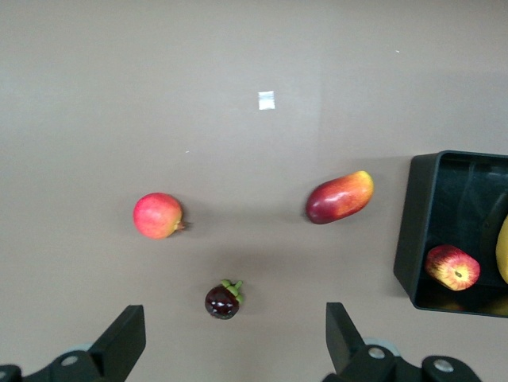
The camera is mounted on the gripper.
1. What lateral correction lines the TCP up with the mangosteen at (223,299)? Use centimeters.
4.7 to the left
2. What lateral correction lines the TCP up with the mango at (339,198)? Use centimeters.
14.0 to the right
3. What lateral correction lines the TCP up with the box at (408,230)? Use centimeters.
26.2 to the right
